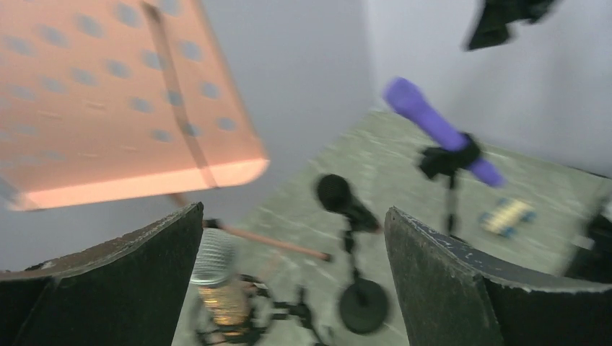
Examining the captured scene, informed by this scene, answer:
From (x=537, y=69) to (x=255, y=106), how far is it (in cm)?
69.8

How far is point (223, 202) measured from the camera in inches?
35.24

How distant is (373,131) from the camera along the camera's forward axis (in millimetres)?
1086

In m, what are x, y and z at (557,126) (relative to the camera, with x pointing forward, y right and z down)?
(0.777, 0.636, -0.122)

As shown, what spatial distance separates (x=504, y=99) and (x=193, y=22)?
33.19 inches

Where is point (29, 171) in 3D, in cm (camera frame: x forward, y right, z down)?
(44.4, -39.7, -0.4)

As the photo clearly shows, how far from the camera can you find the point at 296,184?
990mm

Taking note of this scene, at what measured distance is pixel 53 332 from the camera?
63 mm

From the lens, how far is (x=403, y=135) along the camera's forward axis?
40.47 inches

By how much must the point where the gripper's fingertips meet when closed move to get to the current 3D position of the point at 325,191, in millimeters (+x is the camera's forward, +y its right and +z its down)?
(241, 31, 3)

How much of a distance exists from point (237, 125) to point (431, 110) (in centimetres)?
28.3

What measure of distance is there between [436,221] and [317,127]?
1.555ft

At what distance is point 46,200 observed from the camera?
44.4cm

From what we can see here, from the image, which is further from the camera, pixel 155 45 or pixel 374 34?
pixel 374 34

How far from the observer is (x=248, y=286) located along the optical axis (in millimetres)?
381

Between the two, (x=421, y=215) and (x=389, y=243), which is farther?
(x=421, y=215)

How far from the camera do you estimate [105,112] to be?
35.9cm

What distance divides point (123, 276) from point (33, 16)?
0.34m

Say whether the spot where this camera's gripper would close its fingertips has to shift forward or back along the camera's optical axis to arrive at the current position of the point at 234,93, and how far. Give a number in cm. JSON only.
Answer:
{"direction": "forward", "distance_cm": 17.9}

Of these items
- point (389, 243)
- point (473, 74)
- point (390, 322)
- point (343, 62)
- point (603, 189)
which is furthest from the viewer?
point (343, 62)

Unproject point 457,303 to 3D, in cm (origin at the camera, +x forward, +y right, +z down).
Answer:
(7.6, 3.8, 3.2)

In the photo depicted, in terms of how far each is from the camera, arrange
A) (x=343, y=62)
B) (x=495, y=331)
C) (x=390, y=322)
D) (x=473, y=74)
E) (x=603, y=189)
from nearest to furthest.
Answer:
(x=495, y=331) → (x=390, y=322) → (x=603, y=189) → (x=473, y=74) → (x=343, y=62)

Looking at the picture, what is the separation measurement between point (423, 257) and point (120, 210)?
785 millimetres

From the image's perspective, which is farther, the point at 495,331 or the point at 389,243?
the point at 389,243

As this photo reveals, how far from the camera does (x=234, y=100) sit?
0.33 m

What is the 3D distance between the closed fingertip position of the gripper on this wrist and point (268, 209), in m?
0.80

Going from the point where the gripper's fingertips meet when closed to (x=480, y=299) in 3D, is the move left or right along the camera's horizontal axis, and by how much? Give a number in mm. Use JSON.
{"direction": "right", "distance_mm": 44}
